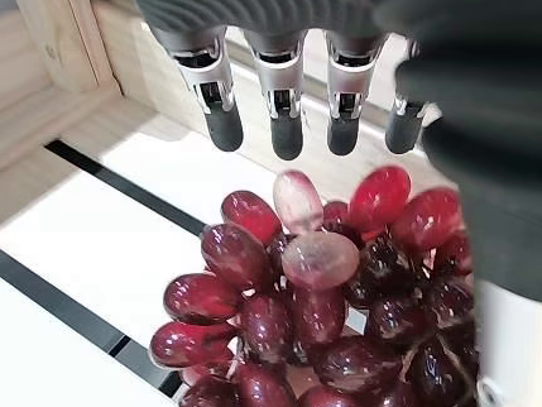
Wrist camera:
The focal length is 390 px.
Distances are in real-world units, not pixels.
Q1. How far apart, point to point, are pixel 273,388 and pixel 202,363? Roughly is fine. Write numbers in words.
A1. Three centimetres.

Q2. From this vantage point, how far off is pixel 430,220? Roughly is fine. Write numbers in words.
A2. Fifteen centimetres.

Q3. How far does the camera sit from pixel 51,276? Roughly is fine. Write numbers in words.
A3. Twenty-four centimetres.

